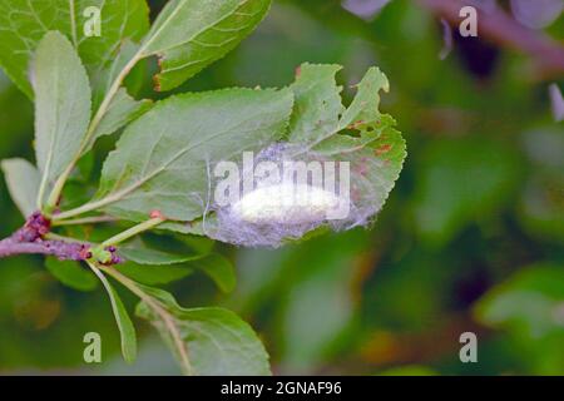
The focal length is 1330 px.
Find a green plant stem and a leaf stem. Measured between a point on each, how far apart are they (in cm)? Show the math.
Green plant stem: pixel (89, 133), depth ≈ 23.9 cm
Leaf stem: pixel (157, 310), depth ≈ 24.4 cm
Difference across the image ≈ 3.4 cm
Depth difference = 24.4 - 23.9 = 0.5 cm
Total distance = √(difference across the image² + depth difference²) = √(3.4² + 0.5²) = 3.4 cm
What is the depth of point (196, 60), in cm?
23.7
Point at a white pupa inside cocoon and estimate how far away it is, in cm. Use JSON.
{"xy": [288, 201], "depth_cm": 23.1}
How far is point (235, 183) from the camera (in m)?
0.229
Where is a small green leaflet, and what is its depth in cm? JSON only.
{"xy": [186, 149], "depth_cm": 23.0}
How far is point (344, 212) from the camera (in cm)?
23.5
